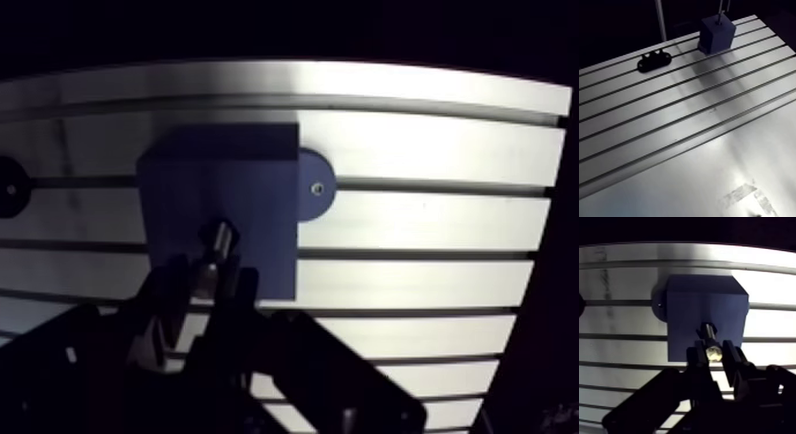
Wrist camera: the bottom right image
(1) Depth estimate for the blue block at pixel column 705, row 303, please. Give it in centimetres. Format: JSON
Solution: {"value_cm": 19.8}
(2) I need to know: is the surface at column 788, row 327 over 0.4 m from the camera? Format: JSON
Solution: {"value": false}
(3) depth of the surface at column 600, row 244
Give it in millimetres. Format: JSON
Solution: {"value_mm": 235}
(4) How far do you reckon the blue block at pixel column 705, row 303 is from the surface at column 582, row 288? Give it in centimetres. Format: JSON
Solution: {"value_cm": 16.3}
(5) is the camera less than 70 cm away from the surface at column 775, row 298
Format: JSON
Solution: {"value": true}
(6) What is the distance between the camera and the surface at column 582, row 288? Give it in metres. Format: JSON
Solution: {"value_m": 0.258}
